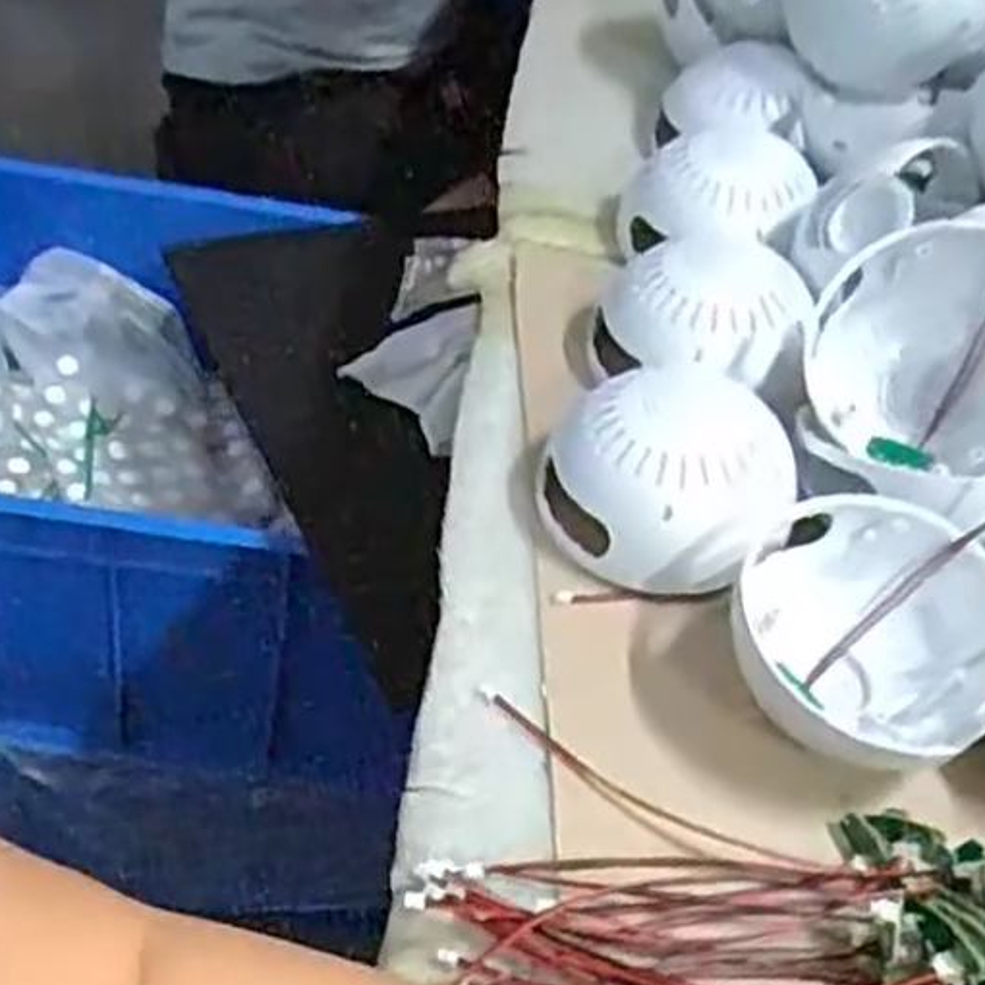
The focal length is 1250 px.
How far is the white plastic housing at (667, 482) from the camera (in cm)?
56.2
